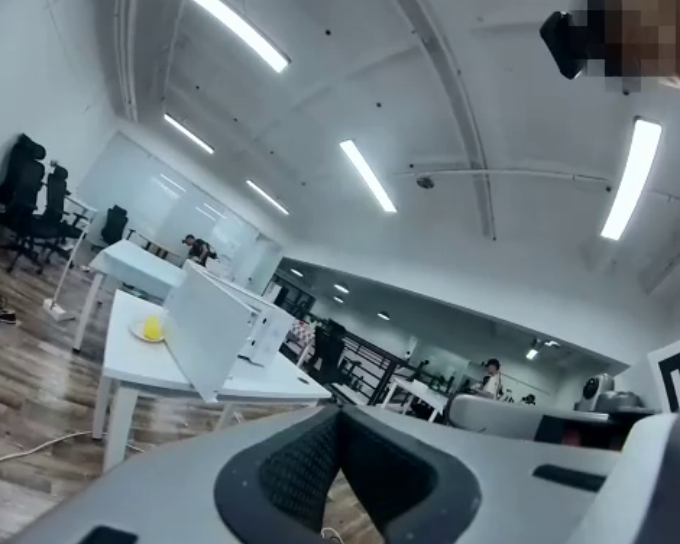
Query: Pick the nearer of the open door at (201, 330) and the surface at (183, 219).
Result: The nearer one is the open door at (201, 330).
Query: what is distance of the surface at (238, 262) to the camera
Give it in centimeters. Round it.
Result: Somewhere near 575 cm.
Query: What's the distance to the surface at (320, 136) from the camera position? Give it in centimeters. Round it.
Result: The surface at (320, 136) sits about 362 cm away.
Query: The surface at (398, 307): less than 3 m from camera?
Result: No
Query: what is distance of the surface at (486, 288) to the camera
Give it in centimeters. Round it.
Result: 297 cm from the camera.
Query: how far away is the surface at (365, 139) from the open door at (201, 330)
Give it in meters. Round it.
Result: About 3.60 m apart.
